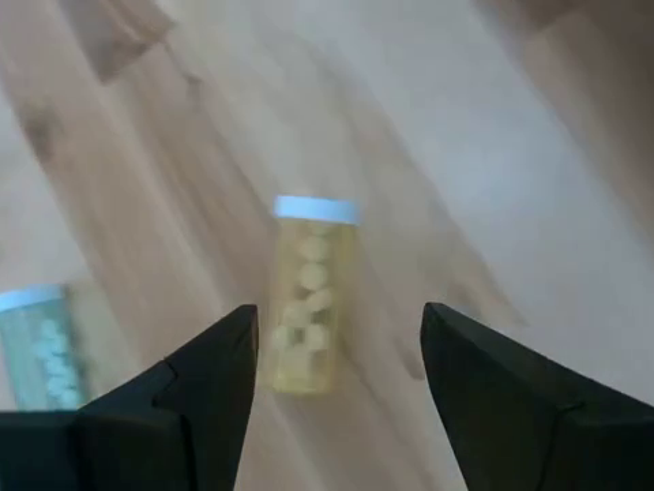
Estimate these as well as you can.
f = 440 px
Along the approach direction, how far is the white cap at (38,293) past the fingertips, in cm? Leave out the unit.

5.9

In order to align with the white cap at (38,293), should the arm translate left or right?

left

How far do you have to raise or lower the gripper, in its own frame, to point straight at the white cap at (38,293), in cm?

down 2.2

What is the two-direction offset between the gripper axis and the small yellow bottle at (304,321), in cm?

left 0.8, down 2.2

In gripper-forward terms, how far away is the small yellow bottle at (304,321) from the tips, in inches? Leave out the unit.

1.5

